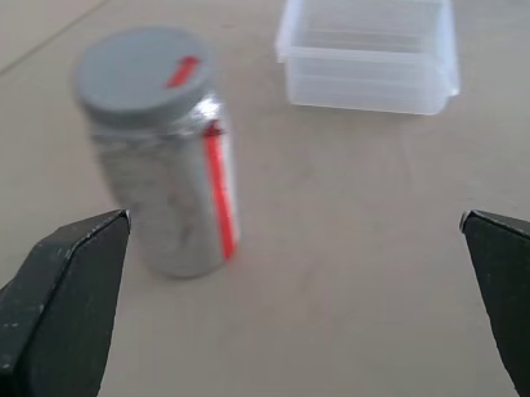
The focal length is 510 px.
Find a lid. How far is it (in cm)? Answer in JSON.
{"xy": [142, 75], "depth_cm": 16.9}
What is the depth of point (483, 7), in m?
0.351
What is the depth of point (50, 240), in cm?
7.8
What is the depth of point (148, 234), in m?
0.212
